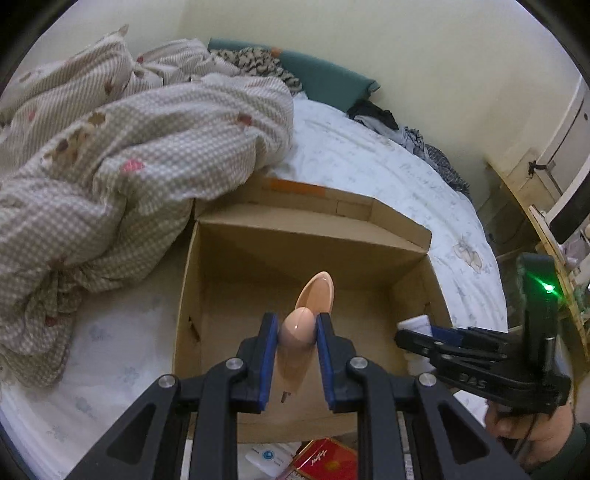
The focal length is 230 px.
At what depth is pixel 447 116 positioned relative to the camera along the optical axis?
2.312 ft

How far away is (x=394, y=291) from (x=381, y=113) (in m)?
0.805

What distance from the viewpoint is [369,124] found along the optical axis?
76.0cm

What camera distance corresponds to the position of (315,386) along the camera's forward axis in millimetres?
228

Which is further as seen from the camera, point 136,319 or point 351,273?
point 351,273

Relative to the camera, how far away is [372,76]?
0.719 m

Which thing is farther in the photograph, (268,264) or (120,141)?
(268,264)

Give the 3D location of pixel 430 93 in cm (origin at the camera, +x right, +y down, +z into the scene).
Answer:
(59.7, -72.8, 66.9)

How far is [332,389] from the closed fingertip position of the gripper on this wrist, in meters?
0.065

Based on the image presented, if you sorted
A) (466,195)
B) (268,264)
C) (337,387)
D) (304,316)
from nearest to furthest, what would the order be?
(337,387), (304,316), (268,264), (466,195)

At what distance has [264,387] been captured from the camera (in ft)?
0.228

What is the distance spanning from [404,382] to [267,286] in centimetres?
24.0

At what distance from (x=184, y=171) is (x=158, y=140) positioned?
0.051 metres

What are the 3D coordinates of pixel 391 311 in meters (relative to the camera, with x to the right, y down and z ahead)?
(0.149, 0.082, 0.324)

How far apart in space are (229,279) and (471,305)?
483 millimetres

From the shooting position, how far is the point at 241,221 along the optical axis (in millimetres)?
225

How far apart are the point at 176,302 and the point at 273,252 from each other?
5.24 inches

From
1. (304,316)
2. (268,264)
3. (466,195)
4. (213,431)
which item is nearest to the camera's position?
(213,431)

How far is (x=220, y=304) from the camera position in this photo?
263 millimetres

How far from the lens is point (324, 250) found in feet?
0.818

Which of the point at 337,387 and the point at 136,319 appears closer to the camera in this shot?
the point at 337,387

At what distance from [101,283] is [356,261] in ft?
0.990

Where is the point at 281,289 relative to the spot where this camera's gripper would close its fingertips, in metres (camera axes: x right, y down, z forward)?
(-0.019, 0.007, 0.167)

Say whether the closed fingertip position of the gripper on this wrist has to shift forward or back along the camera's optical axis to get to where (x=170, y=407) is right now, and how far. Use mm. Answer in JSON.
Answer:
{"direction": "back", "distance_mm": 80}

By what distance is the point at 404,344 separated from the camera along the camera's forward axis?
19.6 cm

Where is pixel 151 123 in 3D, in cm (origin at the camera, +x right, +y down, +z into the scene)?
(-14.2, -13.2, 16.0)

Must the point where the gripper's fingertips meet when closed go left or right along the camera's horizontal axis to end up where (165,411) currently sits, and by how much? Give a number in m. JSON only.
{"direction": "left", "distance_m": 0.039}
